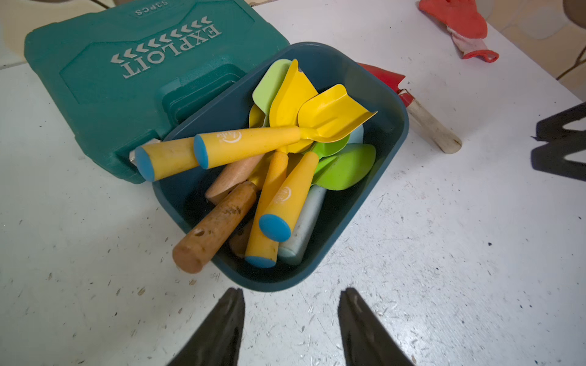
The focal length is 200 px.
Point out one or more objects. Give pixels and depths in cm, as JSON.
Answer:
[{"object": "yellow shovel", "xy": [329, 114], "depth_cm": 25.4}, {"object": "storage box", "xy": [392, 104], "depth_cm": 23.2}]

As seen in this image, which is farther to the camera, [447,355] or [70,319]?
[447,355]

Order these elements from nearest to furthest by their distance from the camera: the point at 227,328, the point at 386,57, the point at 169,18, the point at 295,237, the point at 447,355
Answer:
the point at 227,328, the point at 295,237, the point at 447,355, the point at 169,18, the point at 386,57

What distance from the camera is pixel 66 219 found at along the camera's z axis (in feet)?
0.674

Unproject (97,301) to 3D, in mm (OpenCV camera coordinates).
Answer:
(-177, 101, 185)

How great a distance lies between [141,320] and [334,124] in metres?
0.268

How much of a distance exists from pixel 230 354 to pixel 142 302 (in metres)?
0.163

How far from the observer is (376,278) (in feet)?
0.725

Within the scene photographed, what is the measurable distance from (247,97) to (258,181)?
9.0 cm

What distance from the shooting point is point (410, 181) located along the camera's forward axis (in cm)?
27.2

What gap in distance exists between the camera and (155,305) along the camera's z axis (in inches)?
7.43

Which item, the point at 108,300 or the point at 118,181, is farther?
the point at 118,181

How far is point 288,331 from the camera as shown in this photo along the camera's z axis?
0.638ft

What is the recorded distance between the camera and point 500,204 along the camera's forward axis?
0.274 meters

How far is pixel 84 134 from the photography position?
18.3 cm

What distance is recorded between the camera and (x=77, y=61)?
0.687 ft

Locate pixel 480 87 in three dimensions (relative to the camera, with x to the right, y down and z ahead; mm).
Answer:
(330, -156, 358)

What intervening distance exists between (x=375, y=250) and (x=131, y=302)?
0.248m
